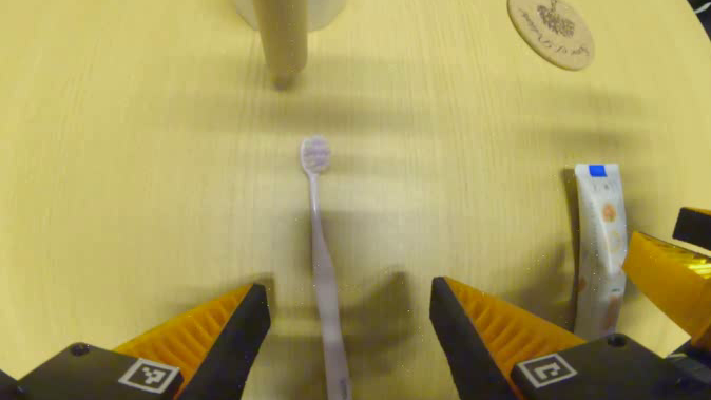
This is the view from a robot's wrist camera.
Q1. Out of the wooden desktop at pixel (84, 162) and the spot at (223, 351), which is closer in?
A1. The spot at (223, 351).

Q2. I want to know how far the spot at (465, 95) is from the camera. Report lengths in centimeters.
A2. 19 cm.

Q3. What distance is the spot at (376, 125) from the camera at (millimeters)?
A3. 179 mm.

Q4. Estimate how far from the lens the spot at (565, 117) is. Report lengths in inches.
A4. 8 in.

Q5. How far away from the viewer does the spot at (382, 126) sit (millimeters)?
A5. 179 mm.

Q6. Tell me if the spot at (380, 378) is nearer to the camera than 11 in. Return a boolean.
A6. True

